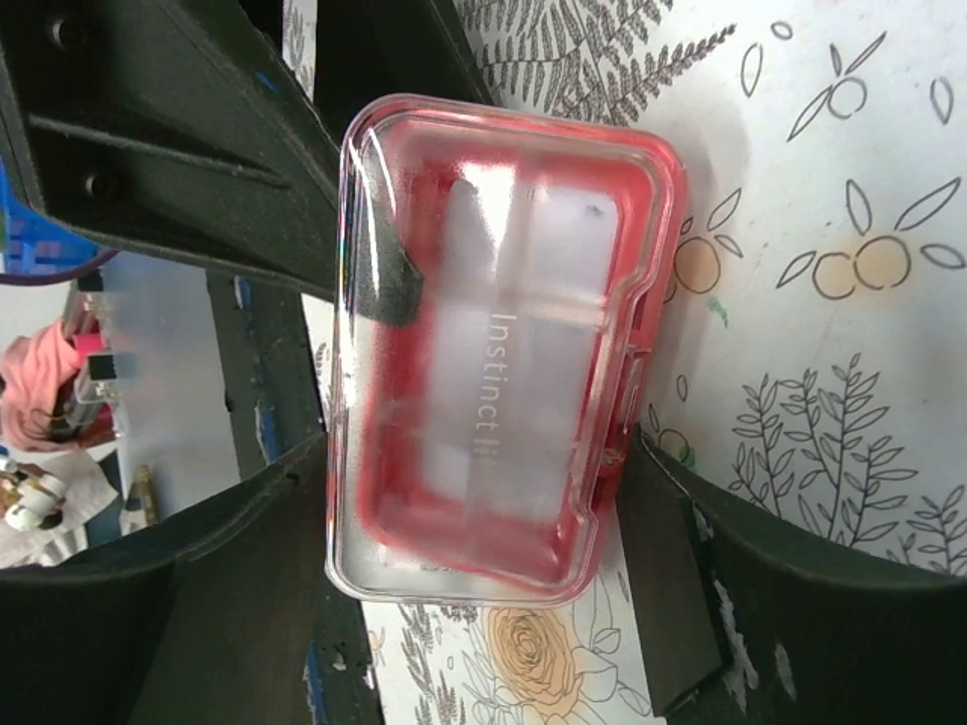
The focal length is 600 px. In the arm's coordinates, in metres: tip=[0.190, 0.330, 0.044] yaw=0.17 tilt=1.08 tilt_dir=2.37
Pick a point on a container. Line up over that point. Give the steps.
Container: at (508, 237)
Spot straight below the gripper: (478, 445)
Gap right in the image ≈ 0.023 m
Gap up in the image ≈ 0.048 m
Image right, in the arm's axes = (cos(yaw), sin(yaw)) = (cos(0.17), sin(0.17)) = (0.986, 0.169)
Image up, in the arm's axes = (-sin(yaw), cos(yaw)) = (-0.169, 0.986)
Move = gap right · image right + gap up · image up = 0.023 · (0.986, 0.169) + 0.048 · (-0.169, 0.986) = (0.015, 0.051) m
Goal = tip + move = (0.190, 0.330) + (0.015, 0.051) = (0.205, 0.381) m
Length of the move = √(0.015² + 0.051²) = 0.053 m
Lined up before moving (within 0.02 m)? 0.053 ≥ 0.02, so no
